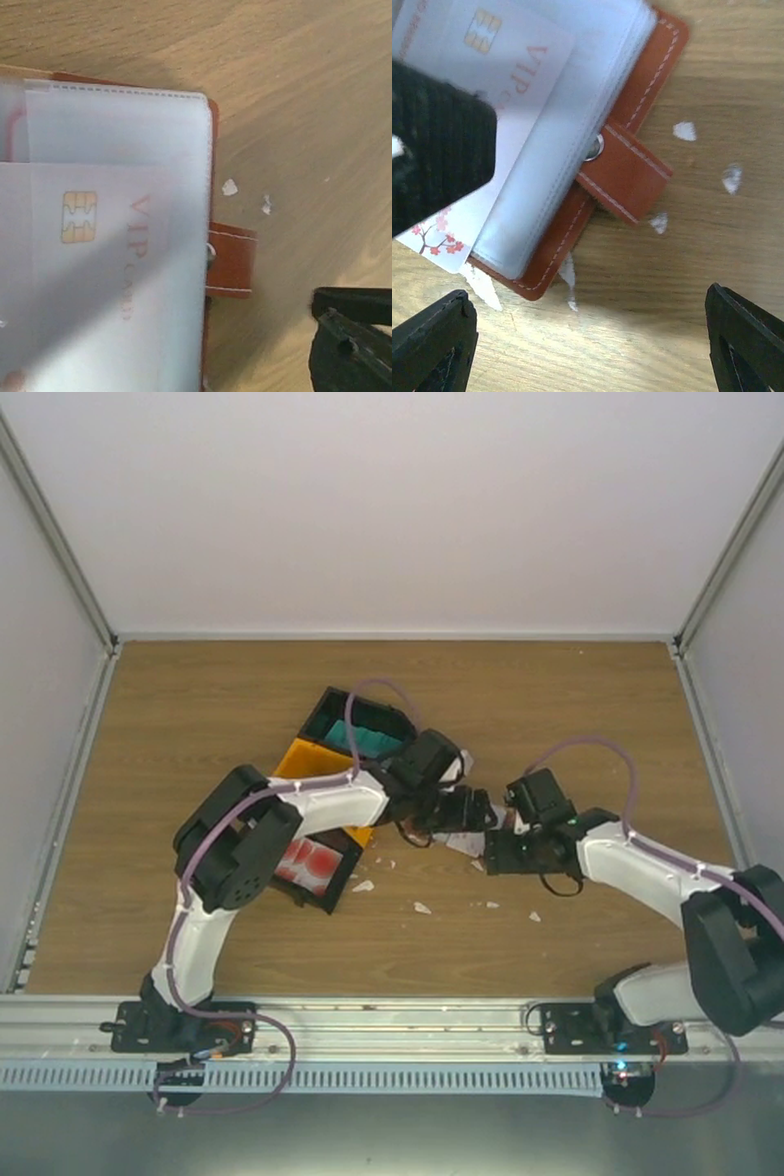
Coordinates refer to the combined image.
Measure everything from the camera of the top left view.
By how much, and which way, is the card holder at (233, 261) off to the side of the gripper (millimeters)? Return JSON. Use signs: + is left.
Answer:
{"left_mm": -30}
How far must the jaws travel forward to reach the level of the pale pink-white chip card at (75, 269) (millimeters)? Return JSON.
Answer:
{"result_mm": 12}
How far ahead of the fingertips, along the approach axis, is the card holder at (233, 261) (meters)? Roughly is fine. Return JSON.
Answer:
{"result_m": 0.04}
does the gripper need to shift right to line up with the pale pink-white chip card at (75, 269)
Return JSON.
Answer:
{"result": false}
